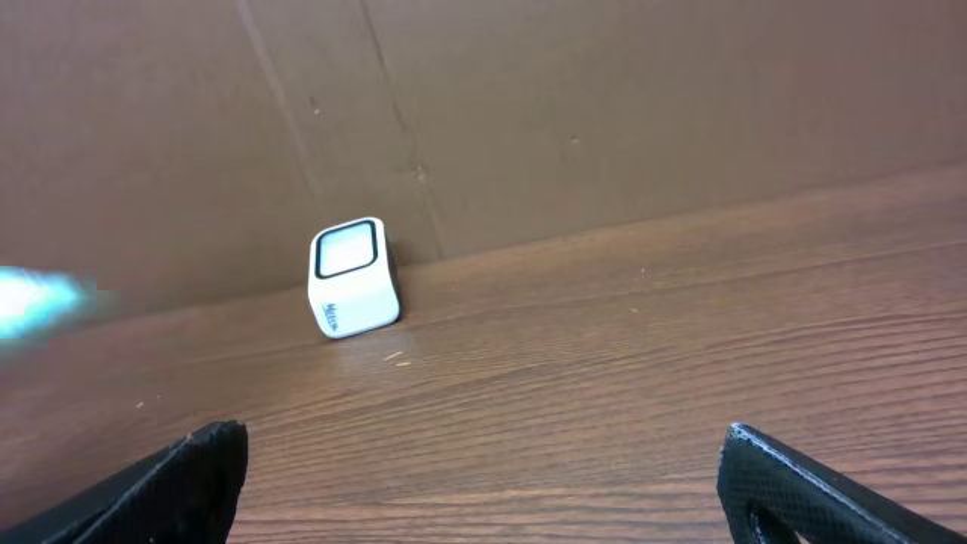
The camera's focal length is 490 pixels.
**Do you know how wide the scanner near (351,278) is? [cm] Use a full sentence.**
The physical width of the scanner near (351,278) comes out to 9.3 cm.

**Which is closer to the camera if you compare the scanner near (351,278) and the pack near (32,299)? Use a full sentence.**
Of the scanner near (351,278) and the pack near (32,299), the shallower in depth is the scanner.

